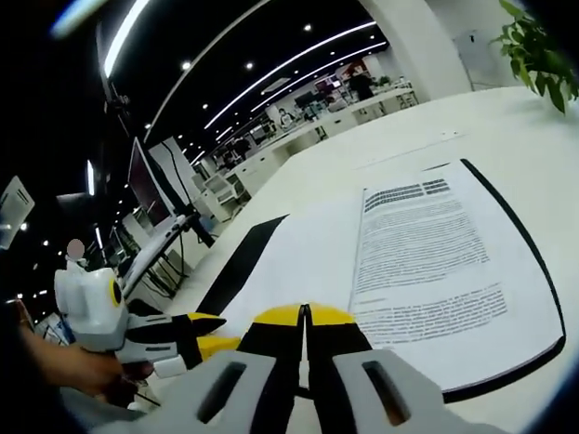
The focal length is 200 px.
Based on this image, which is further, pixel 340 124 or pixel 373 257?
pixel 340 124

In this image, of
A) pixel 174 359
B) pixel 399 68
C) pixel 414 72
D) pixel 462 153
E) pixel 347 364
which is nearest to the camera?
pixel 347 364

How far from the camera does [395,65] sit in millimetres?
4252

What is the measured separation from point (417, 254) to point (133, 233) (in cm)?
620.5

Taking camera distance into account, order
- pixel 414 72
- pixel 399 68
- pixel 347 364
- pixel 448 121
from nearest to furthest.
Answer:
pixel 347 364, pixel 448 121, pixel 414 72, pixel 399 68

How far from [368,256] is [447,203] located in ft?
0.385

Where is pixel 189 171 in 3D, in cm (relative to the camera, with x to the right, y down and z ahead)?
(-252.2, -113.9, 436.7)

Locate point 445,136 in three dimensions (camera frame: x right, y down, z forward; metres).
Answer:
(0.354, -0.190, 0.315)

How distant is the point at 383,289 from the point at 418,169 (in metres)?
0.243

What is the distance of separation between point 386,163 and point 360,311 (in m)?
0.332

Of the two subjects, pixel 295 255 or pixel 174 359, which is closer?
pixel 174 359

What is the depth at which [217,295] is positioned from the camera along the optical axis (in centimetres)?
31.4

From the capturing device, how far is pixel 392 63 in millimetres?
4260

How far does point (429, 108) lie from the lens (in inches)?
21.97

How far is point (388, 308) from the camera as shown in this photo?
0.432ft

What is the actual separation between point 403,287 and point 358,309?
44 mm

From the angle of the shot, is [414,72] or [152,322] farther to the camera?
[414,72]

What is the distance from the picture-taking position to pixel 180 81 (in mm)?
2220

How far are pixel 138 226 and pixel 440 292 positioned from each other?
6335mm

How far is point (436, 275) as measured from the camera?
12.5 centimetres

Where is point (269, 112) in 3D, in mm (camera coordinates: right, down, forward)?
(-673, -3249, 5500)

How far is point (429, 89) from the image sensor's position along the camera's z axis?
5.128ft

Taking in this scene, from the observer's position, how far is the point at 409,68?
1.664 m
